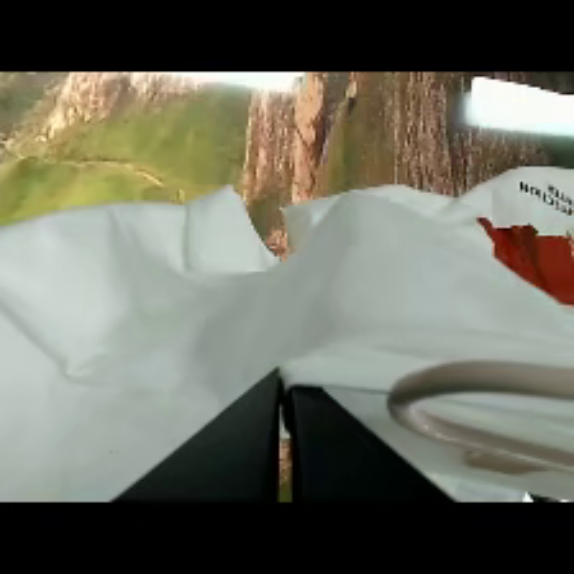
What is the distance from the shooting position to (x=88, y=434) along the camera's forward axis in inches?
13.02

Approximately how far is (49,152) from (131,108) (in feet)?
0.180

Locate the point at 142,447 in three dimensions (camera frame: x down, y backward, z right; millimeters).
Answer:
(83, -339, -69)

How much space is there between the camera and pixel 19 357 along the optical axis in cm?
31.2

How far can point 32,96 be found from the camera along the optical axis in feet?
1.153

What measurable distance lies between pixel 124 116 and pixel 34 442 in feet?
0.629

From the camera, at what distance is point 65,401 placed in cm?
32.4

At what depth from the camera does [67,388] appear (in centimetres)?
32.4

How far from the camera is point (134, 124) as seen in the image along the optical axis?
1.206 feet

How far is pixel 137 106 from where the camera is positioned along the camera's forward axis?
369 millimetres

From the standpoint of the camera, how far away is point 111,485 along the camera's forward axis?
33.8cm

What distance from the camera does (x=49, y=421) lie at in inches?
12.66

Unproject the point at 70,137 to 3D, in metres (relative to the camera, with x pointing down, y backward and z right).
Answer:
(-0.092, -0.355, -0.114)

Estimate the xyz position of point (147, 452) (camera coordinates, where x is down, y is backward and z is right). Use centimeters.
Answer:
(8.6, -34.0, -6.6)
